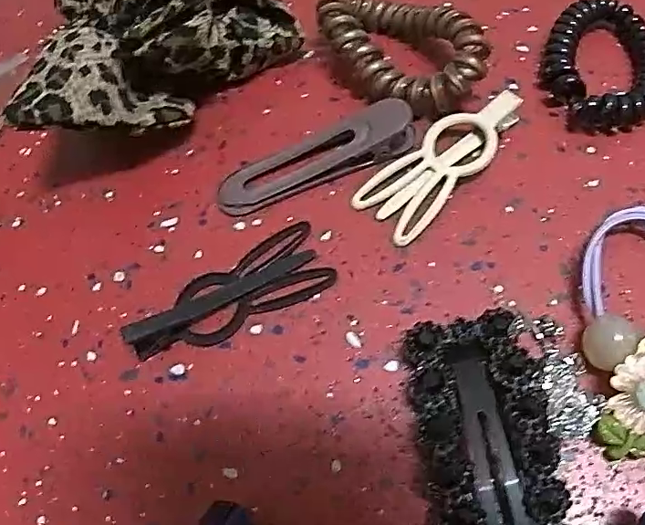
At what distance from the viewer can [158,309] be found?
14.6 centimetres

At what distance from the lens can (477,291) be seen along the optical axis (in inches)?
5.27

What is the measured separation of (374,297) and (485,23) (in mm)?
111

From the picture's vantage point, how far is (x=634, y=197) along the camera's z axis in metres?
0.140

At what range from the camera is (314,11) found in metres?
0.193

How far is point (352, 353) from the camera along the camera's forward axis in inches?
5.18

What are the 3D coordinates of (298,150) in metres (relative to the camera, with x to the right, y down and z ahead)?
(-0.007, -0.032, 0.157)

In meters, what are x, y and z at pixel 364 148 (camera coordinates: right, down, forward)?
(0.010, -0.031, 0.150)

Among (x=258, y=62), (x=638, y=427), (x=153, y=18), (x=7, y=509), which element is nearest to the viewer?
(x=638, y=427)

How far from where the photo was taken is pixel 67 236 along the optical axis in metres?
0.163

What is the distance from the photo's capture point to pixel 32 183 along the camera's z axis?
177 mm

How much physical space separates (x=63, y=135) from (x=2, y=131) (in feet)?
0.120

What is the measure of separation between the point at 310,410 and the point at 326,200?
5.7cm

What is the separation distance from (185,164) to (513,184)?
95 millimetres

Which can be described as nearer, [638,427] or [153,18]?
[638,427]

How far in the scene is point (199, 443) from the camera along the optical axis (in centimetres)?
12.7

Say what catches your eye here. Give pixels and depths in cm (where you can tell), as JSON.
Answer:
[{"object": "red speckled table", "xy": [73, 465], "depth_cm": 13.0}, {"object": "leopard bow", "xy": [147, 15], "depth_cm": 15.8}, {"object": "black lace hair clip", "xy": [496, 483]}]
